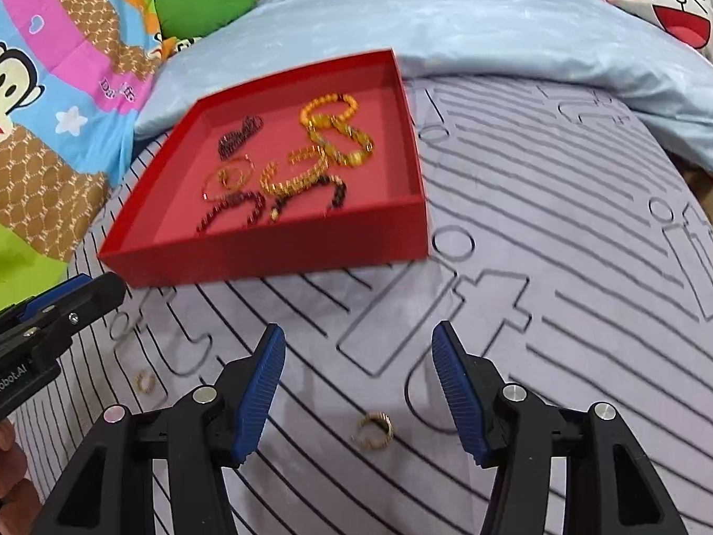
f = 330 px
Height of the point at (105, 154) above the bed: 3.5 cm
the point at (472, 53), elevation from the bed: 2.9 cm
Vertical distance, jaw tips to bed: 3.9 cm
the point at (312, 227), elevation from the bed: 4.5 cm
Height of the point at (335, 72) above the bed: 3.1 cm
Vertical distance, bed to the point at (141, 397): 0.0 cm
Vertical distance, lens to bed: 16.2 cm
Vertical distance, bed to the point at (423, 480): 0.0 cm
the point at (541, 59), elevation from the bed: 2.4 cm
